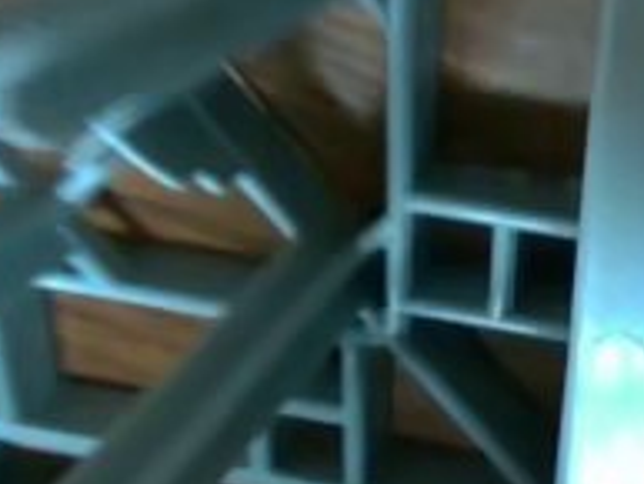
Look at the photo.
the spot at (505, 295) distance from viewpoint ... 181 millimetres.
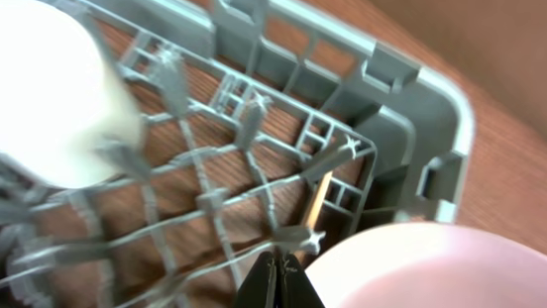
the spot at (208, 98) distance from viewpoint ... 259 millimetres.
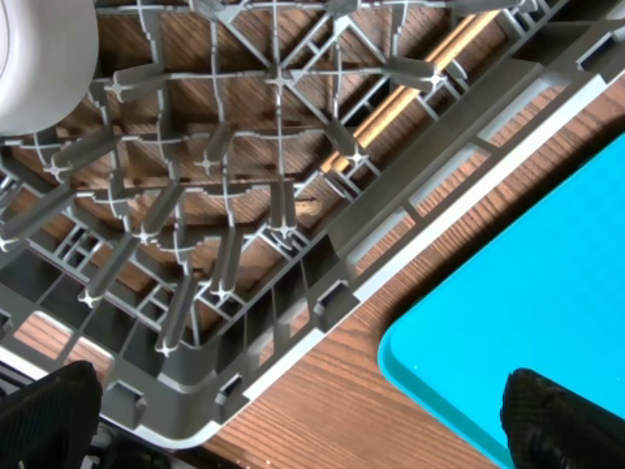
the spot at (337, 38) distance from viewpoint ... 258 millimetres.
